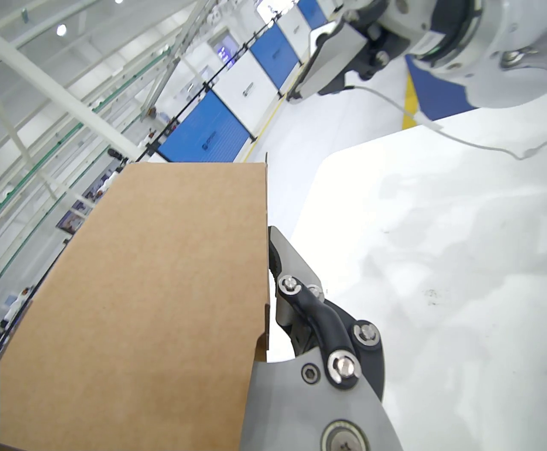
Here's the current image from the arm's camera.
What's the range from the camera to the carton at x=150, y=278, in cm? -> 6.6 cm
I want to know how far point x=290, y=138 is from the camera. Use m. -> 2.679 m
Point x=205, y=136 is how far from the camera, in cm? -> 303.8 cm
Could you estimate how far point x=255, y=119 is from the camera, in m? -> 3.746 m
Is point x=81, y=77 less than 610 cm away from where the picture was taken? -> Yes
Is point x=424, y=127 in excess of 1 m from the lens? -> No
